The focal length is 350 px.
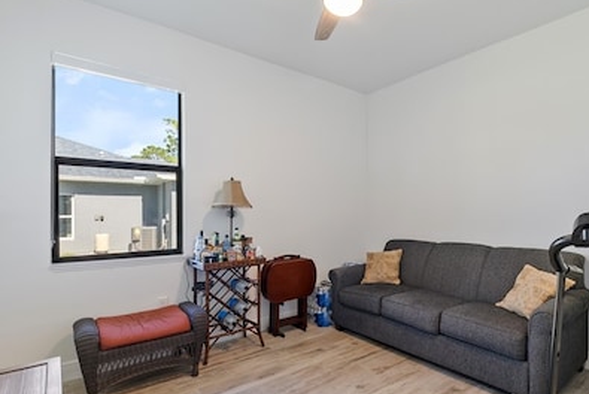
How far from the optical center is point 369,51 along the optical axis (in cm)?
354

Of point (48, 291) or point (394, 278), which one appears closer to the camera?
point (48, 291)

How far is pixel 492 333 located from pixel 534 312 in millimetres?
309

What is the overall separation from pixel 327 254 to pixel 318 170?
105 cm

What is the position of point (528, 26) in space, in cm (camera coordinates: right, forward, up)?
(209, 287, 151)

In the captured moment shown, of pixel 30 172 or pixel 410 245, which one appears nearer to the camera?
pixel 30 172

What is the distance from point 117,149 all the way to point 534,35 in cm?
381

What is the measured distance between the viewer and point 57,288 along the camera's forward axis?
290 cm

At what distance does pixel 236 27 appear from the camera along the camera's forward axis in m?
3.30

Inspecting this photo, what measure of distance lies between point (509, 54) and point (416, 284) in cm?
242

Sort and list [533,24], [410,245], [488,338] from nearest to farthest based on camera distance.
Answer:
[488,338], [533,24], [410,245]

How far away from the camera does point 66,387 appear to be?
2739mm

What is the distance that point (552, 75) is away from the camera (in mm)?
2774

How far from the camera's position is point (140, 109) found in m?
3.38

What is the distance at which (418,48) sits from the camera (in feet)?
11.2

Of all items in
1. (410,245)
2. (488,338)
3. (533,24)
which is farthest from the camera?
(410,245)

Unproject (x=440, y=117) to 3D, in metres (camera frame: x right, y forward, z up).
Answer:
(1.68, 3.76, 0.90)

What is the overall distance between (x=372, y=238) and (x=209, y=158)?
2.33 m

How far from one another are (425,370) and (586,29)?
3072mm

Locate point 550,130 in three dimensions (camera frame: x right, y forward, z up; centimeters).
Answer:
(227, 276, 58)

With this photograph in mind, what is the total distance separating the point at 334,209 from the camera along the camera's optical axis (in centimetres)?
440

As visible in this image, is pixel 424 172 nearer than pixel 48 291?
No

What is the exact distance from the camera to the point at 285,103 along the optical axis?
4.09 m
